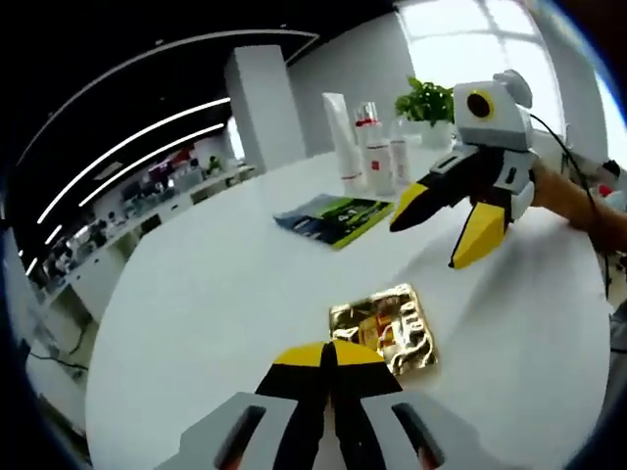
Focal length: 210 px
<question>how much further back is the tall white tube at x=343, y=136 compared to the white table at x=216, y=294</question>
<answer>11.0 centimetres</answer>
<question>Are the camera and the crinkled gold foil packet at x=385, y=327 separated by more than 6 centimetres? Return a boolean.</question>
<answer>true</answer>
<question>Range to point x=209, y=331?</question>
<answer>15.3 centimetres</answer>
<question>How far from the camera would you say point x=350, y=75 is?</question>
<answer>214.1 centimetres</answer>
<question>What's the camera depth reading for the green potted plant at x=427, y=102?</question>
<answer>70.6 centimetres</answer>
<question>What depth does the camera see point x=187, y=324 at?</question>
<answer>16.3 centimetres</answer>
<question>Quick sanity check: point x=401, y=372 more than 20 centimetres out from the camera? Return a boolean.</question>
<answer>false</answer>
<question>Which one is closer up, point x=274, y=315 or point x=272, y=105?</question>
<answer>point x=274, y=315</answer>
